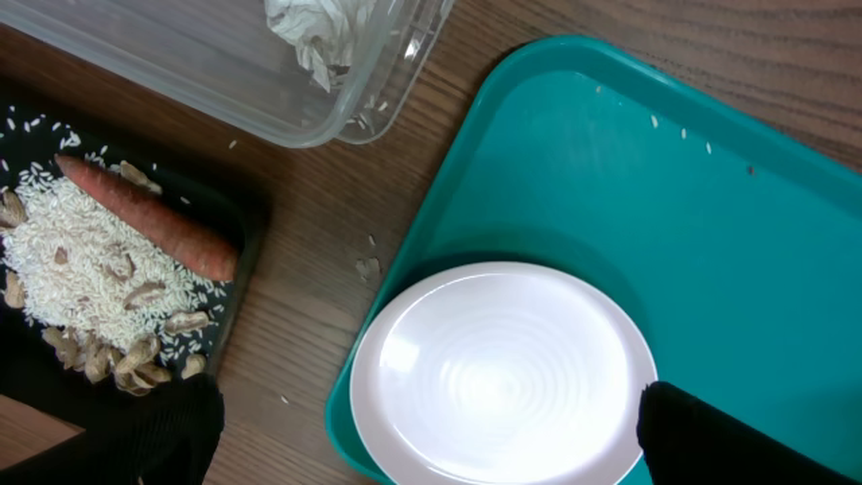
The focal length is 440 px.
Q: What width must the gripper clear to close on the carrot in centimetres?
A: 2.1 centimeters
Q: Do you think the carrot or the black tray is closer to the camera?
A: the carrot
